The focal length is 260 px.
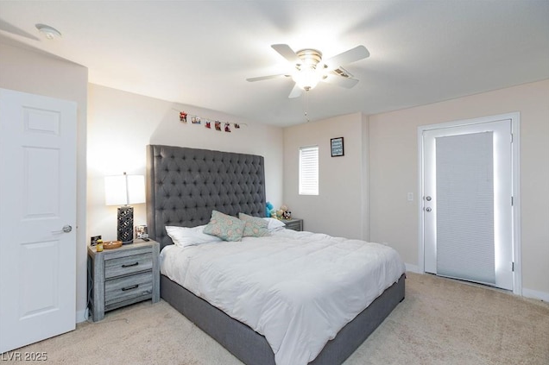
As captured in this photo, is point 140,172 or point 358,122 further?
point 358,122

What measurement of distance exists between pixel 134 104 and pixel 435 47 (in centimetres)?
327

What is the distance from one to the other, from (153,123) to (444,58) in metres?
3.31

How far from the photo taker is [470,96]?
3347 mm

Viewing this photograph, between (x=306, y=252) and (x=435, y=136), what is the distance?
2.58 meters

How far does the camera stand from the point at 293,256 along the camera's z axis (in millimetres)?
2452

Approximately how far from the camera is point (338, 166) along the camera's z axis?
171 inches

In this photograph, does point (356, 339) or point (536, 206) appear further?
point (536, 206)

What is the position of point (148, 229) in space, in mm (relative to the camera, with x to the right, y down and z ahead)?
(-1559, 575, 3216)

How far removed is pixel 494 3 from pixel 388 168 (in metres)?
2.64

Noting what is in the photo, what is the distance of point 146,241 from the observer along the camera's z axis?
2999 millimetres

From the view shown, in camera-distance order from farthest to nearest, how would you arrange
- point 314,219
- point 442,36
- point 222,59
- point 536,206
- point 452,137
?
point 314,219
point 452,137
point 536,206
point 222,59
point 442,36

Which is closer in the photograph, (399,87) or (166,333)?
(166,333)

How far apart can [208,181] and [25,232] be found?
1970 millimetres

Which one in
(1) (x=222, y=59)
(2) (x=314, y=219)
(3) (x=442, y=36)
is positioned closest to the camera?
(3) (x=442, y=36)

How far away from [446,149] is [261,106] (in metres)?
2.61

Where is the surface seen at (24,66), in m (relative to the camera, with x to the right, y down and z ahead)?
(-2.17, -1.00, 2.27)

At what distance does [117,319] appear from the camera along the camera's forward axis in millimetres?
2522

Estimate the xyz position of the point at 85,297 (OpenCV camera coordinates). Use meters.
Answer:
(-1.85, 1.12, 2.54)

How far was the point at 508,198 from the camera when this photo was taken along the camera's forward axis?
313 cm

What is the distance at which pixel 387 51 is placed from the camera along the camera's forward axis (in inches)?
88.2

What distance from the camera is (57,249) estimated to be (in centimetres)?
226

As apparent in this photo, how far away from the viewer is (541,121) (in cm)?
292
